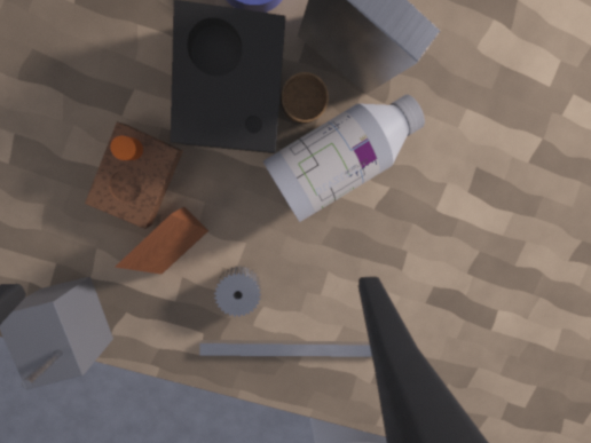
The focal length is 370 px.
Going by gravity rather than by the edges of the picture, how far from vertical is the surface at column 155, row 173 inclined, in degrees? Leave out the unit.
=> 90
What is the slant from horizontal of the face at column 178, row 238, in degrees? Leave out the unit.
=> 59
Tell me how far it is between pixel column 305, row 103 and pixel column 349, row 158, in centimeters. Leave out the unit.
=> 8
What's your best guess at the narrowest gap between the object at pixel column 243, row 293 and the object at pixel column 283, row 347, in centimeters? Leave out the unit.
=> 3
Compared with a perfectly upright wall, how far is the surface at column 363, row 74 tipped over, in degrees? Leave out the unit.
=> 0
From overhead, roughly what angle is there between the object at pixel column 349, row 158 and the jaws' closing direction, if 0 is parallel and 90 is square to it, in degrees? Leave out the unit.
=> 30
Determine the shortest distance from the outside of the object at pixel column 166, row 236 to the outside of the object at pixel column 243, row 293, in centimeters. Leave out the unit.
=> 4
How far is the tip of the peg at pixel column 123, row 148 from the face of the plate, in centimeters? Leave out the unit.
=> 2
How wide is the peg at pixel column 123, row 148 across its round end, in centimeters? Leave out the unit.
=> 2
